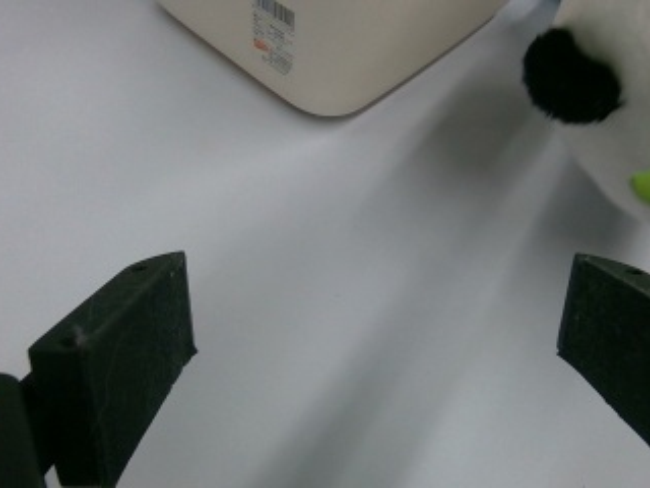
**Please report the distance between the lens and the spot at pixel x=368, y=247.
[A] 41.2 centimetres
[B] 11.3 centimetres
[C] 21.5 centimetres**
C

**Tell me the distance from the viewpoint to the spot at pixel x=11, y=210.
[A] 42.6 centimetres
[B] 19.7 centimetres
[C] 91.7 centimetres**
B

**Quick check: how far is the spot at pixel x=370, y=415 from the spot at pixel x=642, y=27?
[A] 32.7 centimetres
[B] 16.2 centimetres**
B

**Could you estimate how far the spot at pixel x=429, y=417 is from the camera?
[A] 2.8 centimetres
[B] 9.5 centimetres
[C] 5.1 centimetres
[D] 17.7 centimetres**
D

**Which sits closer to the camera, the spot at pixel x=133, y=112 or the spot at pixel x=370, y=415, in this frame?
[A] the spot at pixel x=370, y=415
[B] the spot at pixel x=133, y=112**
A

**How far apart are the spot at pixel x=277, y=263 and the spot at pixel x=11, y=210 in real space, point to point?
[A] 11.9 centimetres
[B] 24.5 centimetres**
A

**Tell me how far into the scene the spot at pixel x=277, y=263 sits, measured from the camera.
[A] 20.3 centimetres
[B] 30.4 centimetres**
A

**Give me the depth of the spot at pixel x=642, y=27.
[A] 9.0 centimetres
[B] 13.1 centimetres**
B

